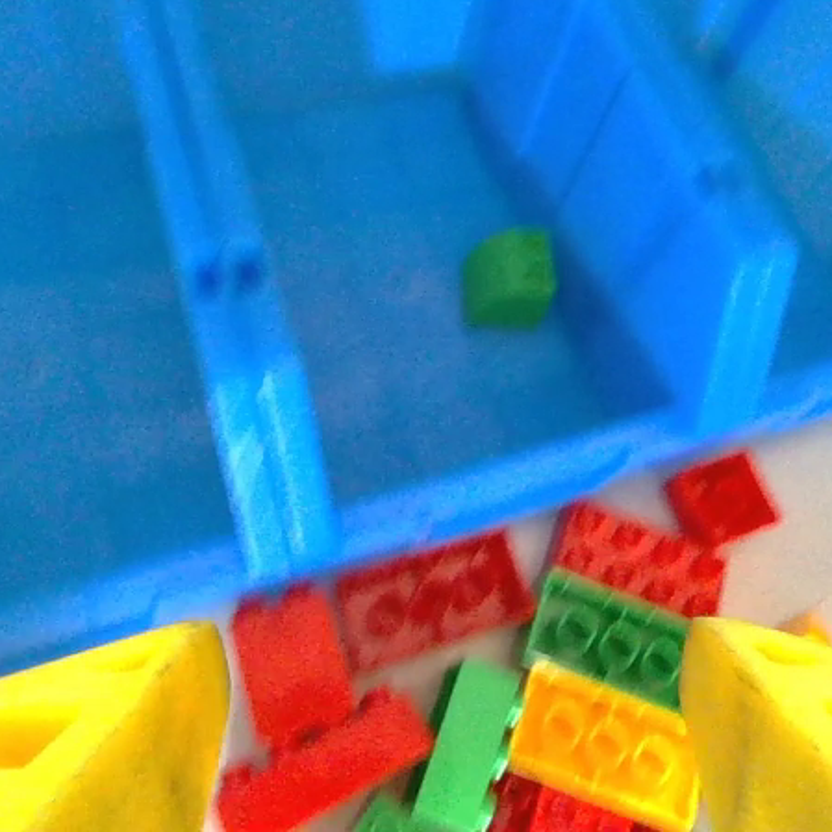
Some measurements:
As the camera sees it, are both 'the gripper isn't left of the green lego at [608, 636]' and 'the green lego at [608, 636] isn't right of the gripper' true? no
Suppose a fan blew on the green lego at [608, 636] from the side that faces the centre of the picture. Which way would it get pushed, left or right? right
